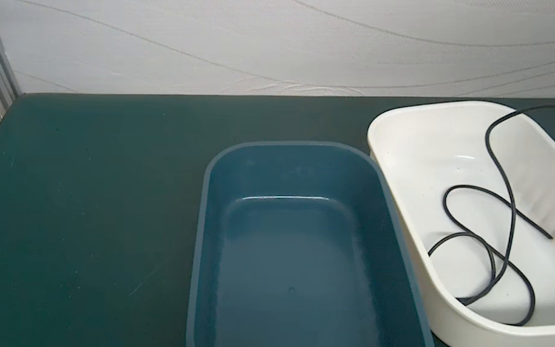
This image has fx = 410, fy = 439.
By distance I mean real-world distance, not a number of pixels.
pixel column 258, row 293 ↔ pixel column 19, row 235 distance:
262mm
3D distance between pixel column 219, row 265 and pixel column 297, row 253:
76mm
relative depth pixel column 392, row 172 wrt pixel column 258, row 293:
120mm
